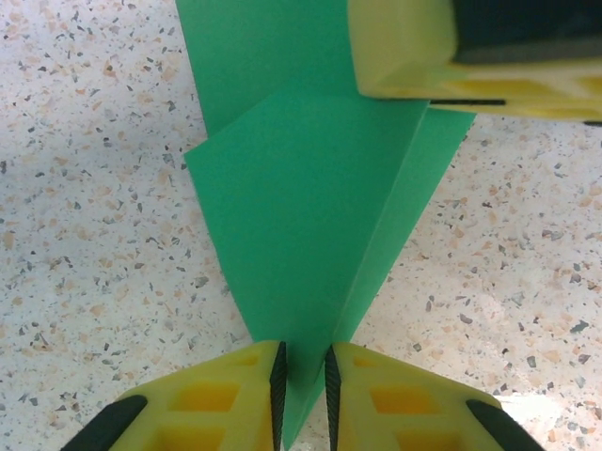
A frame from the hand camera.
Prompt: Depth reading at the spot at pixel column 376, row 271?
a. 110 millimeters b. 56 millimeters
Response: a

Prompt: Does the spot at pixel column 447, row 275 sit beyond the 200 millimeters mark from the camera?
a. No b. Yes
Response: a

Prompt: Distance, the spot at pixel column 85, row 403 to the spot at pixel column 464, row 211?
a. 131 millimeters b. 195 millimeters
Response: a

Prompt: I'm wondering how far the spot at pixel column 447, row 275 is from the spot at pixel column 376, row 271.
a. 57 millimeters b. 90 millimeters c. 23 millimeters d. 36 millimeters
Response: c

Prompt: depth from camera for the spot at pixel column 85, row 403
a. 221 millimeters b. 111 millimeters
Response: b

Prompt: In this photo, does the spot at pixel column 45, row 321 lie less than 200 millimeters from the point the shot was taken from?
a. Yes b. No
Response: a

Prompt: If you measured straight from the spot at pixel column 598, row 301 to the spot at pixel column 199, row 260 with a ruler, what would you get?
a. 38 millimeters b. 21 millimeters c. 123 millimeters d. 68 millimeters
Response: c

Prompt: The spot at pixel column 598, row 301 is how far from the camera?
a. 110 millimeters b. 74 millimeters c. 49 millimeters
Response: a

